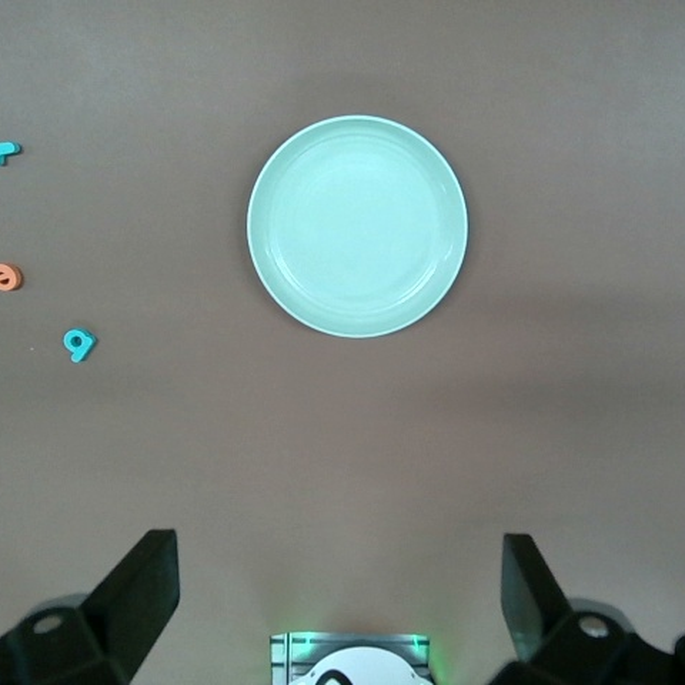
Along the gripper's pointing direction, how far is the fingertip plane from the round mint green plate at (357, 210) in cm? Roughly is fine. Leave out the unit.
37
In the gripper's own coordinates, how far up or down is the round mint green plate from its approach axis in cm? Roughly is fine.
up 14
